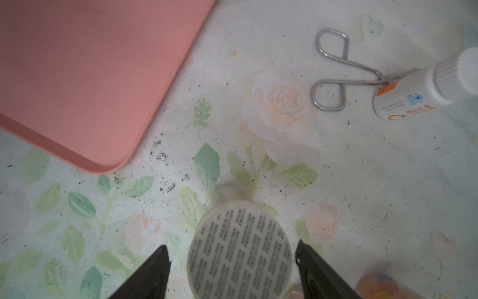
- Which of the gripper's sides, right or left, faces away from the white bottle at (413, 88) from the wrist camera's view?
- Left.
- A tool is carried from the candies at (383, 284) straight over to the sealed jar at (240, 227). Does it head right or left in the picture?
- Left.
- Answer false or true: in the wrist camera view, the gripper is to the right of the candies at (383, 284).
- False.
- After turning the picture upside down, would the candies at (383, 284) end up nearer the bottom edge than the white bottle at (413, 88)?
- No.
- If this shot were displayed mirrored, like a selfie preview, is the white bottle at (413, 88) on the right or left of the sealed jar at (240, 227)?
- Left.
